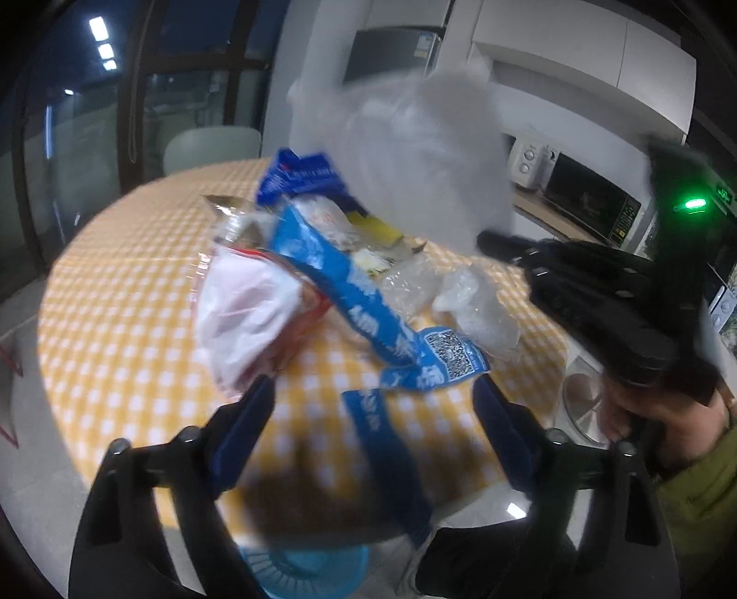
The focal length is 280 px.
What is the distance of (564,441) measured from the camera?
0.07m

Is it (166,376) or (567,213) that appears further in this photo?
(567,213)

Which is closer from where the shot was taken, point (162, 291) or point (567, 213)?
point (162, 291)

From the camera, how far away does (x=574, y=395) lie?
1186 millimetres

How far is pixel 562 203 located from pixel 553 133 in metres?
0.57

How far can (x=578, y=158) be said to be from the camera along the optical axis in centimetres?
110.7

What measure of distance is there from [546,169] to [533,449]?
153.9 centimetres

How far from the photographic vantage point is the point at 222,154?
93.9 centimetres

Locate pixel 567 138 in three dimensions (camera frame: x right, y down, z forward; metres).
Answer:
(1.087, -0.935, 1.107)

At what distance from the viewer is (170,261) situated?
19.9cm

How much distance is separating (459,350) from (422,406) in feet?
0.18

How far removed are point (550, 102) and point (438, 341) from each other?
1773mm

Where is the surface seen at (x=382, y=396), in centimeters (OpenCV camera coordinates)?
(0.5, 5.3, 15.9)

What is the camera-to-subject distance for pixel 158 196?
0.30 meters

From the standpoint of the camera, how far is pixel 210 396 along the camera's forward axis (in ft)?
0.41

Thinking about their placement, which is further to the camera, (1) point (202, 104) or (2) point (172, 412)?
(1) point (202, 104)

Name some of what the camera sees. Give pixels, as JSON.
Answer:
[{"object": "blue basket", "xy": [303, 566]}, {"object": "pink-and-white bag", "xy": [243, 308]}, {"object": "long blue wrapper", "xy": [368, 314]}]

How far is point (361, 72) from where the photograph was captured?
1.12 meters
